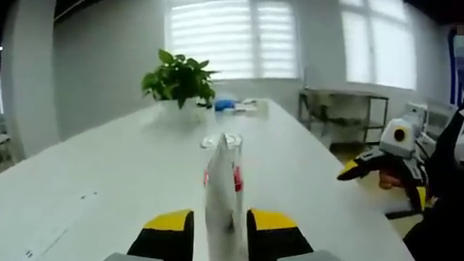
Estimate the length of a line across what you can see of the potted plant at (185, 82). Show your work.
True size ~ 35.0 cm
Endpoints: (146, 72), (212, 89)
Size in the image = sqrt((212 - 146)**2 + (89 - 72)**2) = 68 px
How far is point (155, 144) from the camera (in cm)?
66.7
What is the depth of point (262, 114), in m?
1.043
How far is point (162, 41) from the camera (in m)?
2.156
